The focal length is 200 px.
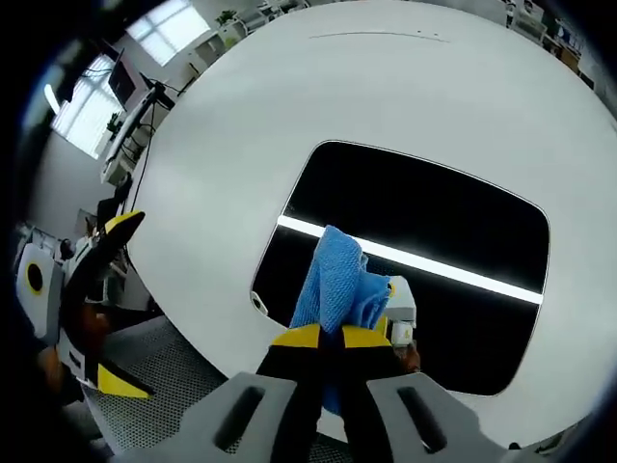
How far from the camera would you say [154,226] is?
0.245m

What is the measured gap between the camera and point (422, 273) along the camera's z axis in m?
0.121

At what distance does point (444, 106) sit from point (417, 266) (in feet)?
0.591

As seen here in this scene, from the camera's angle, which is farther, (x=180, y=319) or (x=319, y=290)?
(x=180, y=319)

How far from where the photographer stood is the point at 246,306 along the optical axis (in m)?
0.157

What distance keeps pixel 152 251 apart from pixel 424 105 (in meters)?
0.406

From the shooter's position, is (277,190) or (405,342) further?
(277,190)

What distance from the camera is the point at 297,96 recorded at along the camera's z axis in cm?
22.2

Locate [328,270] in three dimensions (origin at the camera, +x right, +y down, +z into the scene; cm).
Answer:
(0.5, 1.9, 10.7)

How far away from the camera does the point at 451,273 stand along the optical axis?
0.115 metres

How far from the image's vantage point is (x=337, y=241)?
11.2 centimetres

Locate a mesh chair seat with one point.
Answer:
[184, 405]

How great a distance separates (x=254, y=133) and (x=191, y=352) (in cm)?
27.0

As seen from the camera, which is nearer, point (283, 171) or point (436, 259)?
point (436, 259)

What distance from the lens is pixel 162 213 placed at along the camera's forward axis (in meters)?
0.245

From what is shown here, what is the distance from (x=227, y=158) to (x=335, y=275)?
0.207 metres

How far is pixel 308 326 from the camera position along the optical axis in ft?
0.321

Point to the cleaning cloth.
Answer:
[337, 285]

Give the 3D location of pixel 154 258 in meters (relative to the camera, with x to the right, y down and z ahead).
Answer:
(-0.241, 0.034, 0.223)
